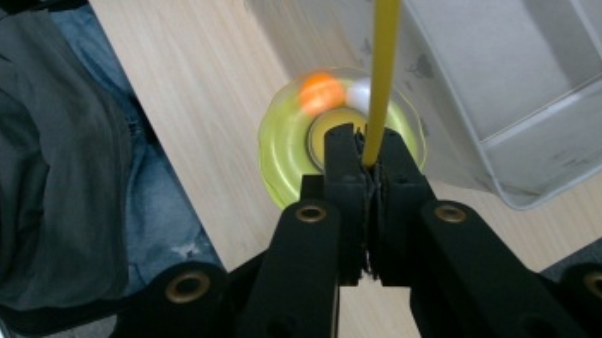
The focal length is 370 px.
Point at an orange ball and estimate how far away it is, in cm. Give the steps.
Location: (321, 90)
Edge pixels: (300, 100), (342, 84)
Span in the image = sqrt((342 - 300)^2 + (100 - 84)^2) = 45 px
Physical span ≈ 2.0 cm
Depth = focal length * physical span / span in the image = 370 * 2.0 / 45 = 16.4 cm
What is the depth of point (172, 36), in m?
0.447
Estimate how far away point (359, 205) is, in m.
0.084
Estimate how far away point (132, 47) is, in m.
0.445
